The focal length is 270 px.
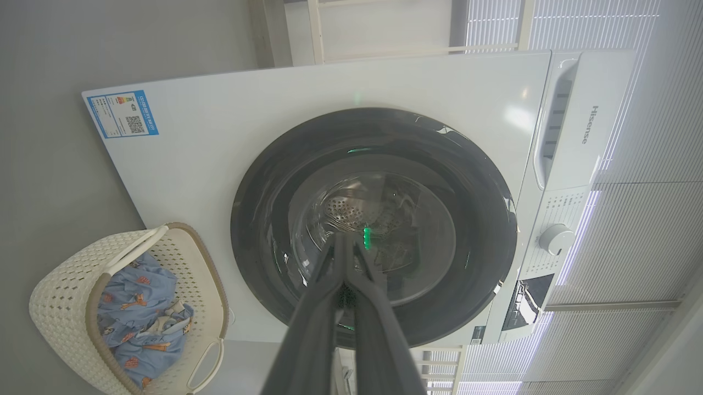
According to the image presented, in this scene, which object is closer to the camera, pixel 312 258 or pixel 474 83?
pixel 474 83

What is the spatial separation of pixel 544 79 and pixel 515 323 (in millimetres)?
476

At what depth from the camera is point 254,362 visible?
978 millimetres

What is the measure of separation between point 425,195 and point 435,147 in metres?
0.10

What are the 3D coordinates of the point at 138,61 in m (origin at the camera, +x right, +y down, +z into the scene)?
(-0.405, -0.252, 0.501)

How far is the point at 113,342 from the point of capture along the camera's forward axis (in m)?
0.40

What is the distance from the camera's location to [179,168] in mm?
429

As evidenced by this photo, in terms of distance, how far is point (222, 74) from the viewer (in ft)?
1.17

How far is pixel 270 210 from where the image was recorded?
0.43 m

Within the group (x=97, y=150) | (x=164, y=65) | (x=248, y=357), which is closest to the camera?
(x=97, y=150)

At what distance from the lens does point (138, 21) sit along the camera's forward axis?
0.50 metres

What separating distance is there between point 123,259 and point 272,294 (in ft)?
0.79

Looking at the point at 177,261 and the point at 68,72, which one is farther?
the point at 177,261

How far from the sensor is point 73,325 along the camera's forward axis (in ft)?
0.99

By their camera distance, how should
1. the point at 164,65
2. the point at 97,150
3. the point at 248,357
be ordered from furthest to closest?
the point at 248,357
the point at 164,65
the point at 97,150

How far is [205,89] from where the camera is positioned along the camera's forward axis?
36.7cm

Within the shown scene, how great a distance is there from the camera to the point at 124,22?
1.542 feet

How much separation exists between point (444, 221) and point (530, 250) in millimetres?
164

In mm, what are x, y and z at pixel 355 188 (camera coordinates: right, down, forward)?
(8, -6, 464)

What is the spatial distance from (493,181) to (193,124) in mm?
433

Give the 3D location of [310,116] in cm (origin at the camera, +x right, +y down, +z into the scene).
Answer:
(-5.5, -10.5, 37.5)

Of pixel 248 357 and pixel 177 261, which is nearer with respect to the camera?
pixel 177 261

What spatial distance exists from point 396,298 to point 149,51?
0.69 metres
